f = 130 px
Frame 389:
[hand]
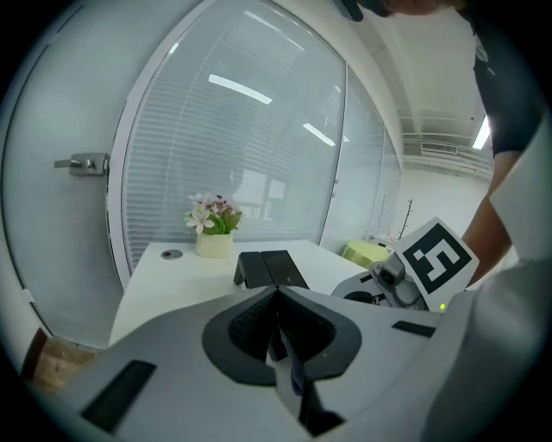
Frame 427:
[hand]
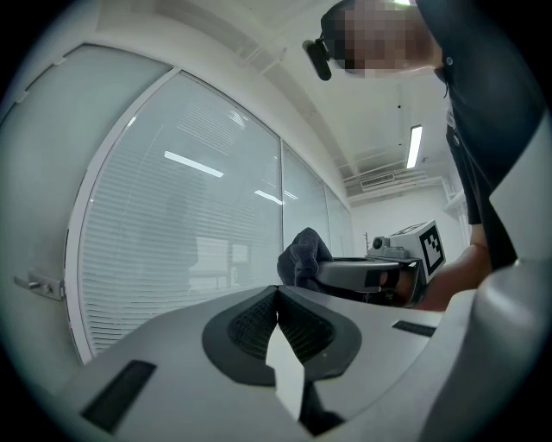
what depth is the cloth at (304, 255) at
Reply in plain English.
Around 13.1 cm.
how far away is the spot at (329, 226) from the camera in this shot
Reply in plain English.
The spot at (329, 226) sits about 174.7 cm away.
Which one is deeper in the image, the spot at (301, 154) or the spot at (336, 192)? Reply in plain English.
My answer is the spot at (336, 192).
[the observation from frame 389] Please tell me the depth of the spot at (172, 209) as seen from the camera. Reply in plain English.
About 40.4 cm from the camera.
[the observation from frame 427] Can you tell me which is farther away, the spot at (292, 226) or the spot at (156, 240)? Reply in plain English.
The spot at (292, 226) sits farther back.
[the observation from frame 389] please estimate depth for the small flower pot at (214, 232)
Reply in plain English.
38.1 cm.
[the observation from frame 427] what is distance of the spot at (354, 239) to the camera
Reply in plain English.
Looks like 308.9 cm.
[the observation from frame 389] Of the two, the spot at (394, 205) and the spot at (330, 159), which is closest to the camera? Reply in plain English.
The spot at (330, 159), it seems.
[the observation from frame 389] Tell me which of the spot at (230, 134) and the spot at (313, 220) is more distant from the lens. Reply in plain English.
The spot at (313, 220) is further away.
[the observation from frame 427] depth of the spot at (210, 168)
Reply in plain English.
Somewhere near 62.5 cm.
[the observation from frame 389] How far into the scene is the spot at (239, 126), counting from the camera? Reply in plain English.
Around 44.7 cm.
